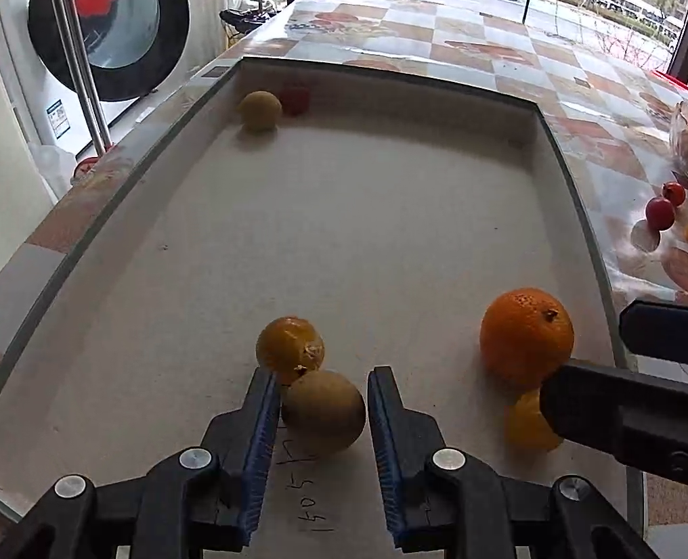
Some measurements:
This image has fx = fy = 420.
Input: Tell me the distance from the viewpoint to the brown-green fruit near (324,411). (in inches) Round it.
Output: 4in
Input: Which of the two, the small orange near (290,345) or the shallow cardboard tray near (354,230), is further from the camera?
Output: the shallow cardboard tray
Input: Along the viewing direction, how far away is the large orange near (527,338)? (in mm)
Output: 132mm
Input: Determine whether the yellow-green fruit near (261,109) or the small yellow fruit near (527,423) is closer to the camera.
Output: the small yellow fruit
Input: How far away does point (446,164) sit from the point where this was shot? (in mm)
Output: 241mm
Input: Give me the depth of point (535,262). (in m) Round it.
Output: 0.19m
